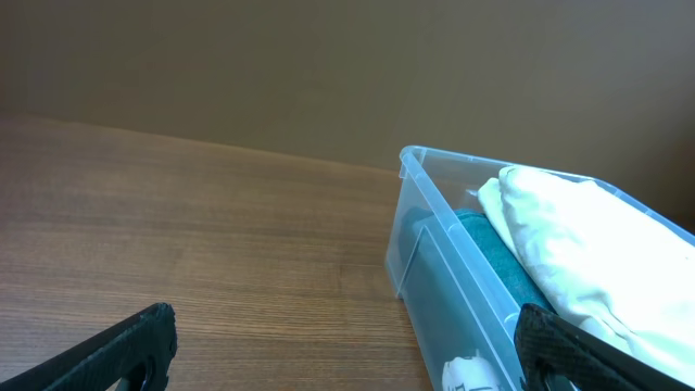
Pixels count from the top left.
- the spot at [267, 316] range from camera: 30.8 cm
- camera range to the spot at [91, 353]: 6.6 cm
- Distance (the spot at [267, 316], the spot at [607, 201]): 31.5 cm
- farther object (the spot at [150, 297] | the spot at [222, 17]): The spot at [222, 17]
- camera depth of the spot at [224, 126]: 57.1 cm
